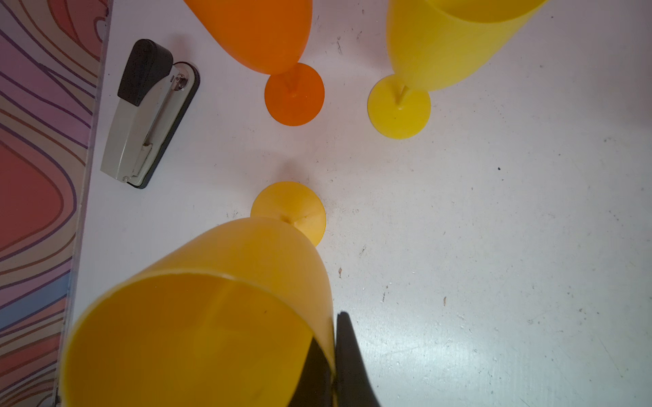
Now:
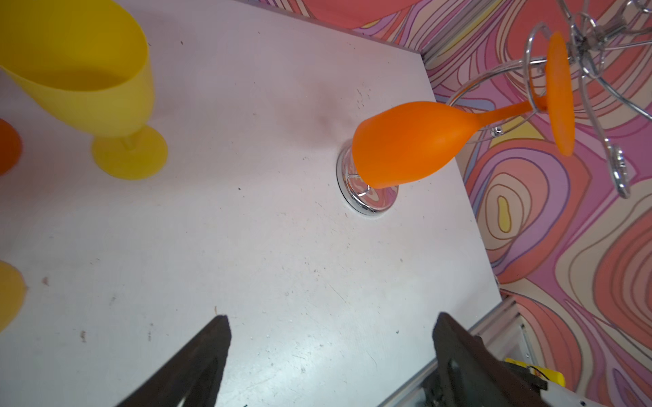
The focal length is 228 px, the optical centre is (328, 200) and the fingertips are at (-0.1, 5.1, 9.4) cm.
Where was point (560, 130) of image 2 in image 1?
out of view
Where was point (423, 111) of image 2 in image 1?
out of view
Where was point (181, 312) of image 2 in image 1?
[412, 287]
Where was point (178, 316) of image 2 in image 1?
[409, 290]
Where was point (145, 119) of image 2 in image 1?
[460, 77]
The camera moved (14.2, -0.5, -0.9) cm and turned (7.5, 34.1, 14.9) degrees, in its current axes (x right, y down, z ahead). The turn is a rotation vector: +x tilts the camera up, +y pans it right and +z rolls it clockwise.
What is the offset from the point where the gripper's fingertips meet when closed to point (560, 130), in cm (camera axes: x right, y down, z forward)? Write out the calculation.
In image 1: out of view, so can't triangulate
Estimated depth ≈ 14.1 cm
Right of the camera ≈ 14.4 cm
Down from the camera ≈ -4.1 cm
Offset = (right, down, depth) - fingertips = (14.4, -4.1, 14.1) - (-0.1, 5.1, 9.4) = (14.5, -9.2, 4.7) cm
Between the fingers? no
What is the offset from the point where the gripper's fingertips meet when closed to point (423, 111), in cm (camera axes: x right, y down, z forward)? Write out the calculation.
In image 1: out of view, so can't triangulate
Estimated depth ≈ 21.2 cm
Right of the camera ≈ 8.9 cm
Down from the camera ≈ -7.8 cm
Offset = (right, down, depth) - fingertips = (8.9, -7.8, 21.2) - (-0.1, 5.1, 9.4) = (9.0, -12.9, 11.8) cm
Between the fingers? no
